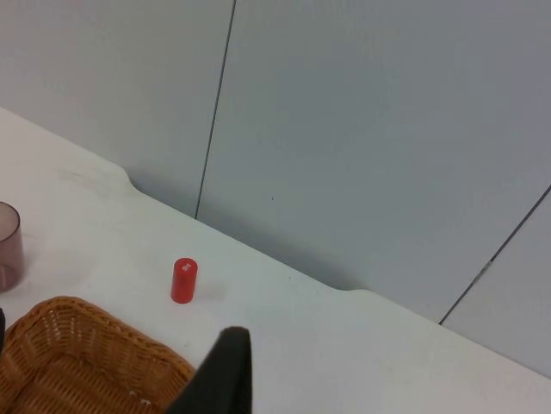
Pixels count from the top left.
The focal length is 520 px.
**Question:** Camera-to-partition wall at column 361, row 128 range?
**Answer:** 59 cm

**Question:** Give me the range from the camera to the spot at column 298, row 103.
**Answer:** 60 cm

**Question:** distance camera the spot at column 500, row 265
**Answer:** 63 cm

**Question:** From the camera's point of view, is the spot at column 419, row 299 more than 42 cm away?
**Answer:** yes

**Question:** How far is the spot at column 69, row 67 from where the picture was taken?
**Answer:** 72 cm

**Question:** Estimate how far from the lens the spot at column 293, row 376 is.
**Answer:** 65 cm

